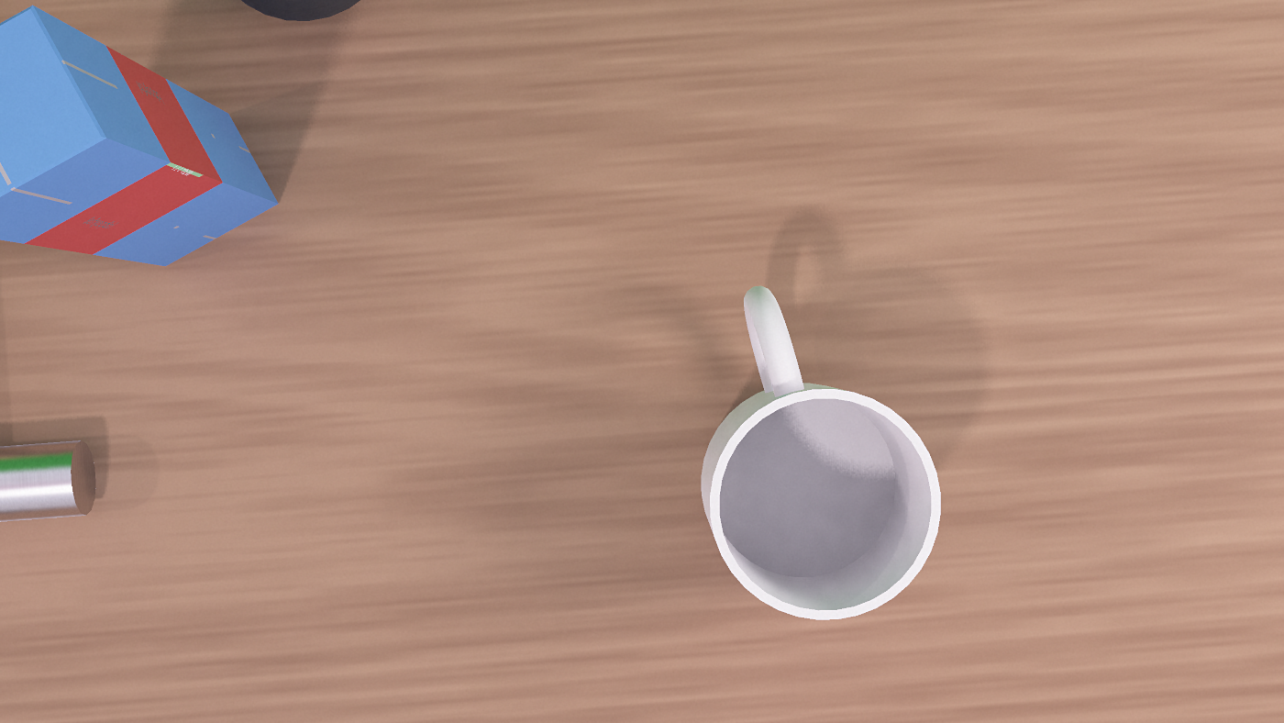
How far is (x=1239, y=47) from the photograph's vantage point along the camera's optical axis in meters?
0.624

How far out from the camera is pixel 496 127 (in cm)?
62.4

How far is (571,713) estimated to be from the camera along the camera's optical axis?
62.7cm

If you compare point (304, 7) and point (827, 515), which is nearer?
point (304, 7)

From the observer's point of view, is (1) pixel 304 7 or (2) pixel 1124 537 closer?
(1) pixel 304 7

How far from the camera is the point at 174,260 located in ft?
2.040

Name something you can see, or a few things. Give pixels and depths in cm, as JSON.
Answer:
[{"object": "mug", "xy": [816, 487], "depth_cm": 62.2}]

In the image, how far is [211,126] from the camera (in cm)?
57.5

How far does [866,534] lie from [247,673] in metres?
0.233

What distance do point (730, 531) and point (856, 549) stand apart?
4.6cm

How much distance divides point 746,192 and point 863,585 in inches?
5.95

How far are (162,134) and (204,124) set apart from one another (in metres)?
0.074

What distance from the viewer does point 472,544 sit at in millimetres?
626

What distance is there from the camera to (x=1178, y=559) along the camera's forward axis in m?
0.626

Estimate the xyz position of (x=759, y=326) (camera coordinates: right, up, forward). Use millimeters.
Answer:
(39, 12, 558)

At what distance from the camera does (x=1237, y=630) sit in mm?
626

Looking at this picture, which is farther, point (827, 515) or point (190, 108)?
point (827, 515)

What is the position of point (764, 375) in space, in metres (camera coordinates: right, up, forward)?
(0.043, -0.005, 0.603)
